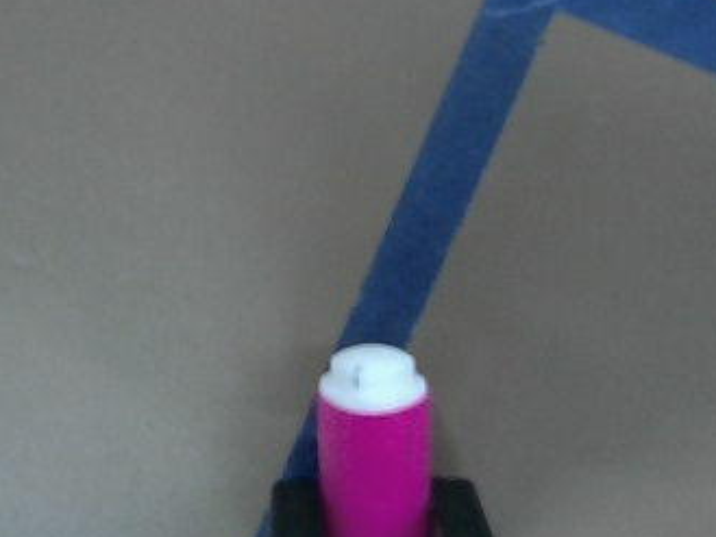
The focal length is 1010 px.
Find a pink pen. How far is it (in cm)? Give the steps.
Pixel: (373, 394)
Edge pixels: (328, 525), (428, 524)
Apparent span = √((428 − 328)² + (525 − 524)²) = 100 px
Physical span ≈ 1.4 cm
Depth = focal length × physical span / apparent span = 1010 × 1.4 / 100 = 14.1 cm
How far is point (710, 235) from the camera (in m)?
0.148
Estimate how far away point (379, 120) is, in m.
0.148
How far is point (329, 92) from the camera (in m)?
0.148
